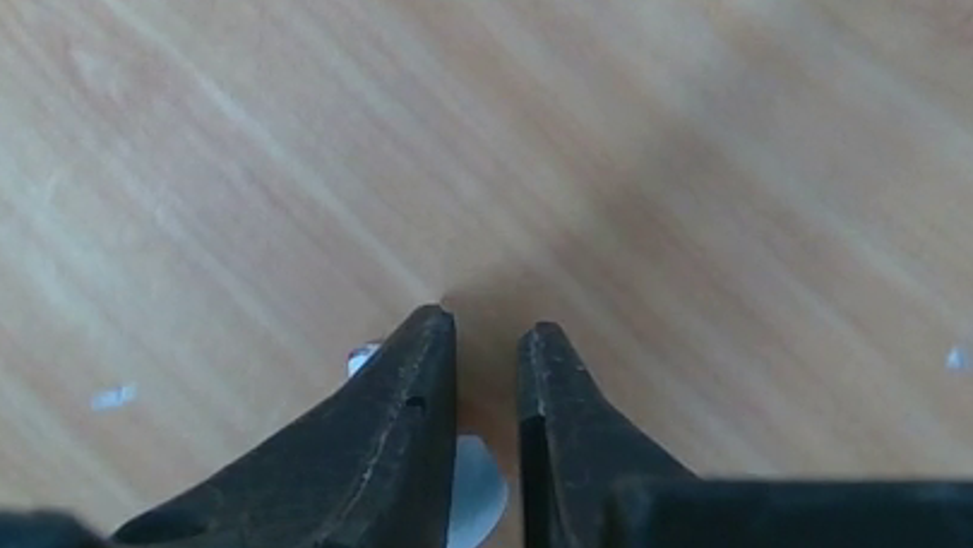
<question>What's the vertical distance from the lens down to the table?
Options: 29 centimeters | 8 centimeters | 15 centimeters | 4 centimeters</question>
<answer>15 centimeters</answer>
